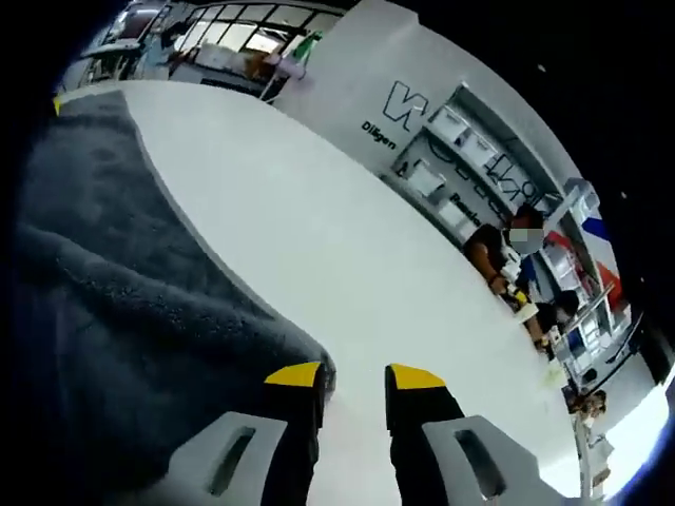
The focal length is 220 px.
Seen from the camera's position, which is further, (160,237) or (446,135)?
(446,135)

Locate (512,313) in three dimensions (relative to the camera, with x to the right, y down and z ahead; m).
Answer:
(0.723, 0.228, 0.785)

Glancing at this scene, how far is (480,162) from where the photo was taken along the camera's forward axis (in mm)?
1536

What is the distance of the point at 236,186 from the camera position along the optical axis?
0.227 m

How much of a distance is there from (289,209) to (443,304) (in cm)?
28.1

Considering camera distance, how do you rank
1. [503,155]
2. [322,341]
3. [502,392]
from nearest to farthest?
1. [322,341]
2. [502,392]
3. [503,155]

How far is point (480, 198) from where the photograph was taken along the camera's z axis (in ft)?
7.128

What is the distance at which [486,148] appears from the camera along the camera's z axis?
4.747 ft

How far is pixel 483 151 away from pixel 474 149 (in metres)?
0.087

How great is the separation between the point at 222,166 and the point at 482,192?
2.623 m

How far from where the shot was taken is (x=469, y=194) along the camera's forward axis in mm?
2196

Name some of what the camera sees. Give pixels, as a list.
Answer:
- towel (116, 316)
- lettering (443, 148)

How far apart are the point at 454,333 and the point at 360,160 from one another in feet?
8.086

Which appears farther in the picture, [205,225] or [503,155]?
[503,155]

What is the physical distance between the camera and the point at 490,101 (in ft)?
5.377

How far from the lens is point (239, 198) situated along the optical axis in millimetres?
216

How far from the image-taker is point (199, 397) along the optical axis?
7.5cm

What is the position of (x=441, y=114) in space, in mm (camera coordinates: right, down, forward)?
(770, -1248, 1459)
